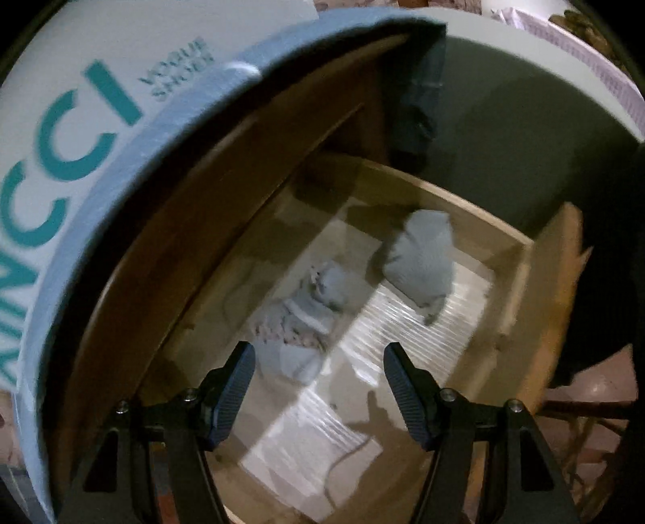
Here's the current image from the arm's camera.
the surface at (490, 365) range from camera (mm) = 136
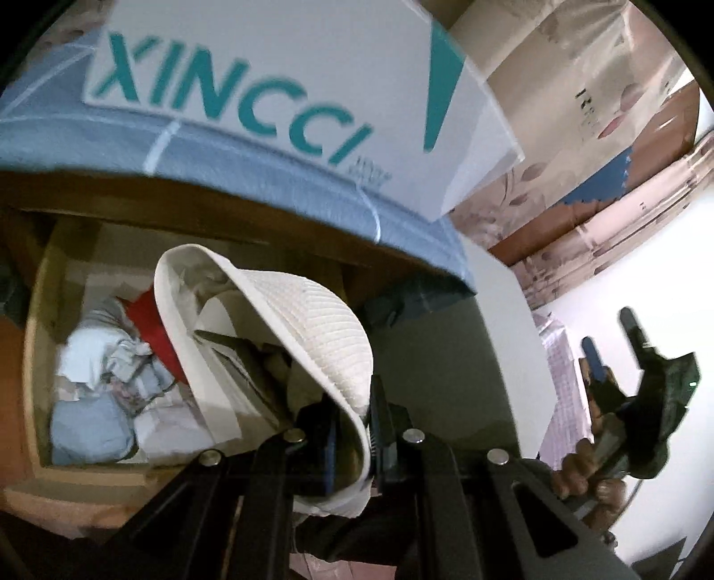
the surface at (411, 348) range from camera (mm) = 419
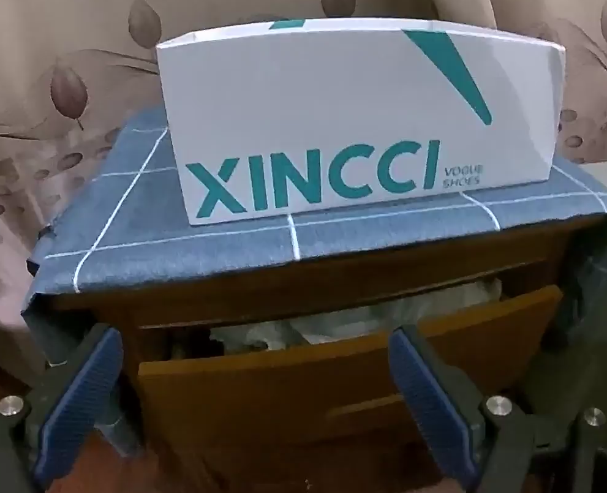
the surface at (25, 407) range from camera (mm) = 62
